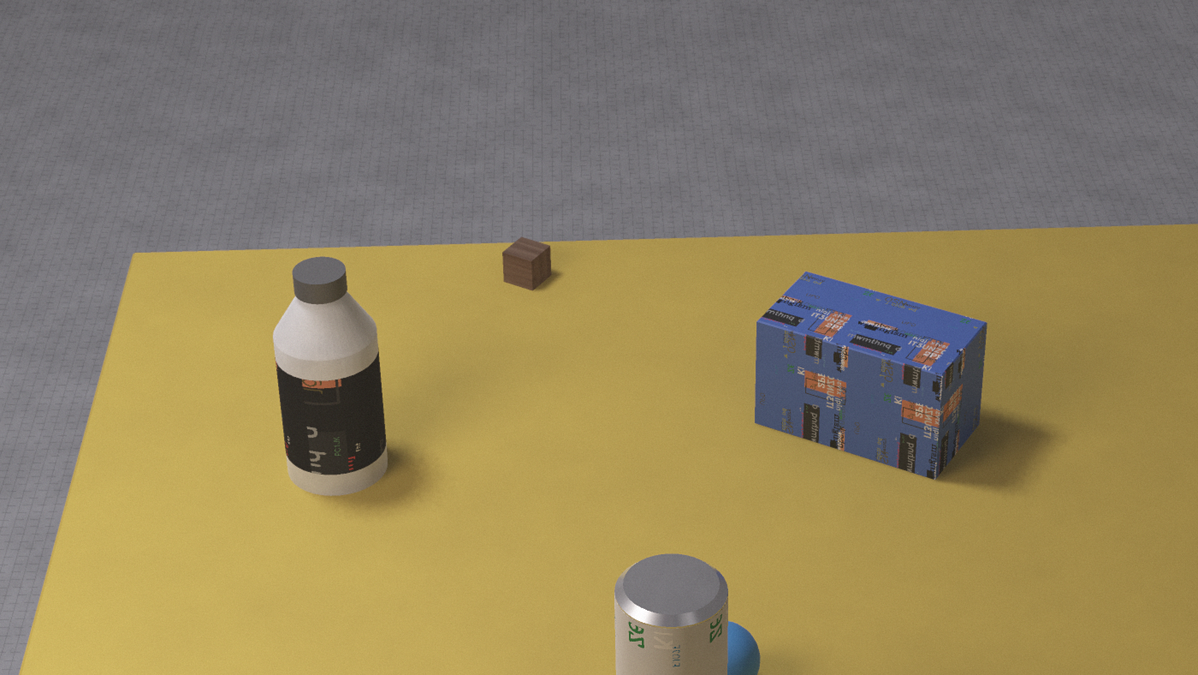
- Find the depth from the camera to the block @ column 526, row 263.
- Estimated at 1.60 metres.
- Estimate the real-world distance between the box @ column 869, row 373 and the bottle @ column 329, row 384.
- Around 0.31 metres, point to point.
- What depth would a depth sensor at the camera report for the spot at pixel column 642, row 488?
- I'd estimate 1.42 metres.
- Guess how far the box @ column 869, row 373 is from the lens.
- The box @ column 869, row 373 sits about 1.41 metres away.
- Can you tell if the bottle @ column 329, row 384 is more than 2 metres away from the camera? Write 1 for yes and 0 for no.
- 0
